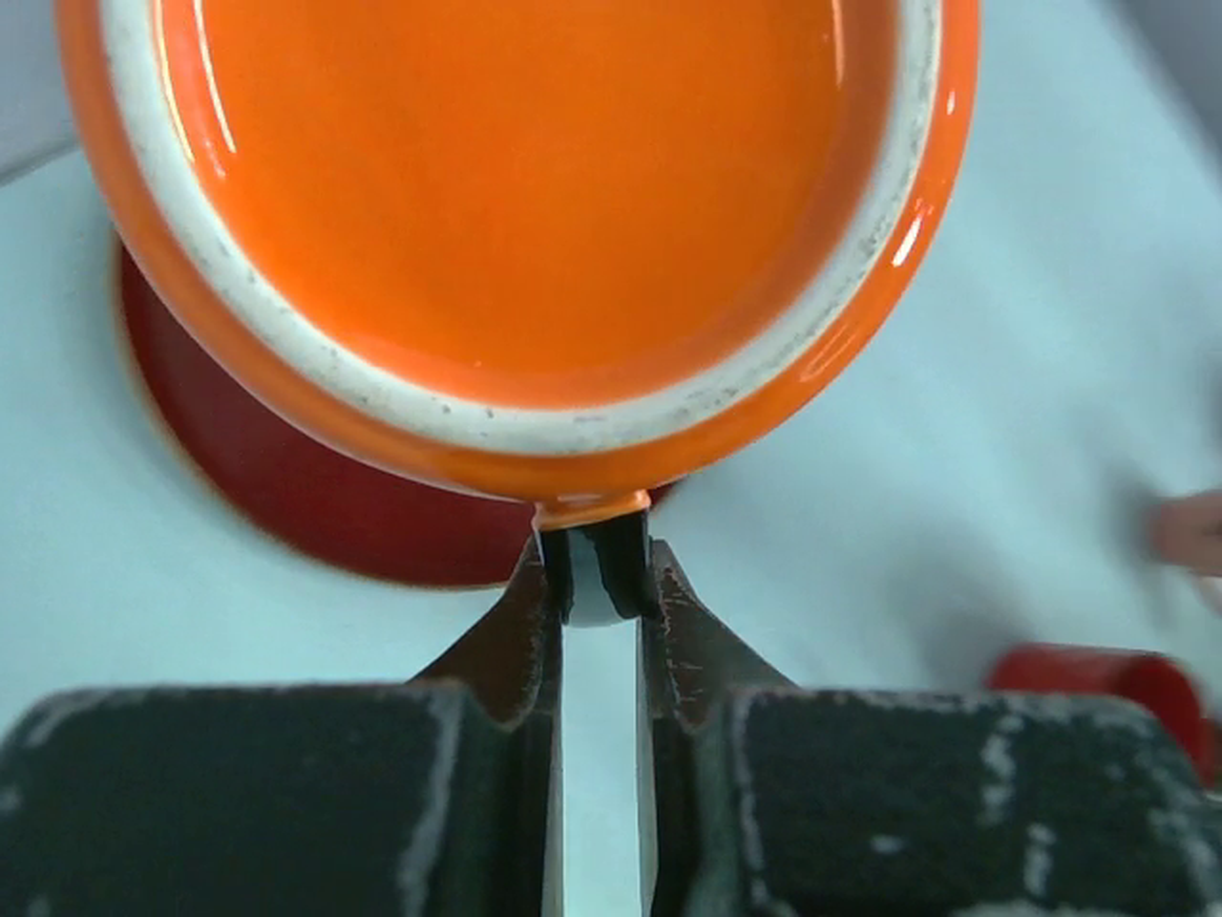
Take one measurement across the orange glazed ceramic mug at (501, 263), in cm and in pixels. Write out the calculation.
Real size ≈ 10.4 cm
Opposite edges: (140, 263), (915, 263)
Size in pixels = 915 - 140 = 775 px
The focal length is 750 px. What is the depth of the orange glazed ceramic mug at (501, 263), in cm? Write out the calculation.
Distance from the camera = focal length · real size / size in pixels = 750 · 10.4 / 775 = 10.1 cm
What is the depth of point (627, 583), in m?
0.115
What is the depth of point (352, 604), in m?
0.350
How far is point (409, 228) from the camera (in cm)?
10.9
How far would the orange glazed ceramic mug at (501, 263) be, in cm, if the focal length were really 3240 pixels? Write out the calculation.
Distance from the camera = focal length · real size / size in pixels = 3240 · 10.4 / 775 = 43.5 cm
